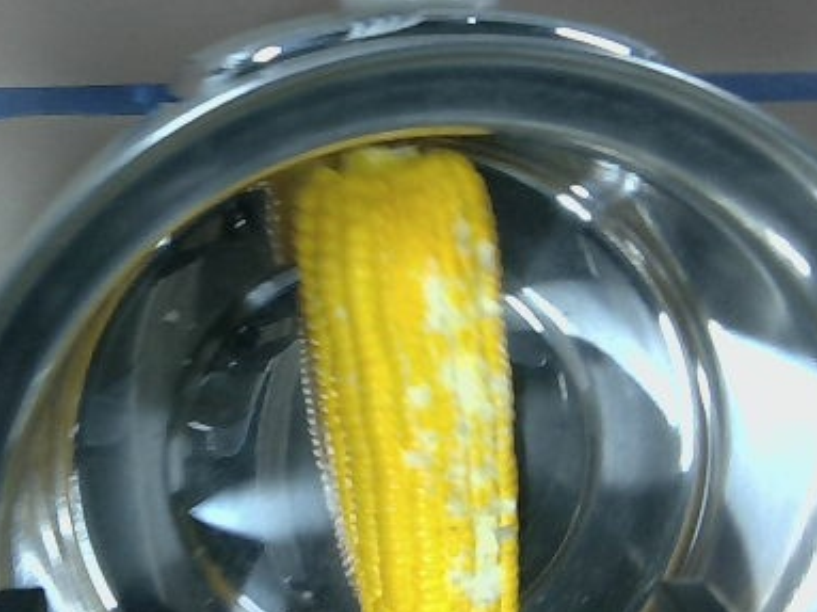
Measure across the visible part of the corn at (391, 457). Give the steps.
Real size ≈ 5.1 cm
Opposite edges: (326, 467), (509, 440)
Size in pixels = √((509 − 326)² + (467 − 440)²) = 185 px
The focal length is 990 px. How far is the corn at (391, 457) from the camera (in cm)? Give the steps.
Distance = focal length × real size / size in pixels = 990 × 5.1 / 185 = 27.3 cm
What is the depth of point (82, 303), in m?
0.22
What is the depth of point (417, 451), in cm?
26.1
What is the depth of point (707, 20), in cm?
34.3
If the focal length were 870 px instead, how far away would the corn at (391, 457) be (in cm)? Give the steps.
Distance = focal length × real size / size in pixels = 870 × 5.1 / 185 = 24.0 cm
